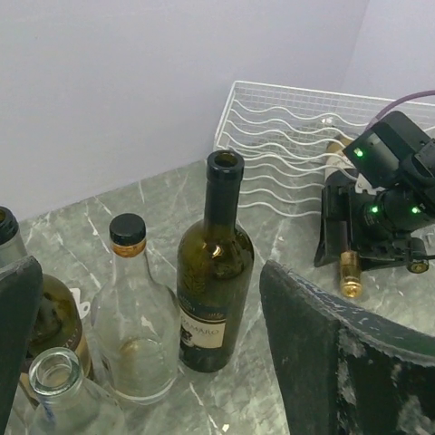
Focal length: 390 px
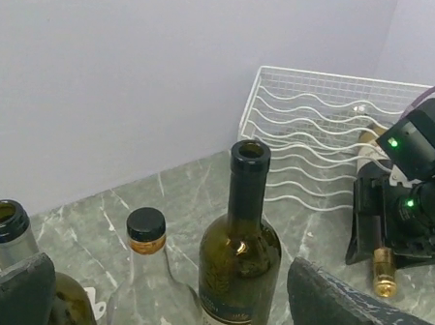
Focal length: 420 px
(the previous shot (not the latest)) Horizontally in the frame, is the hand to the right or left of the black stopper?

right

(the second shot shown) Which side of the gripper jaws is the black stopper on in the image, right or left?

left

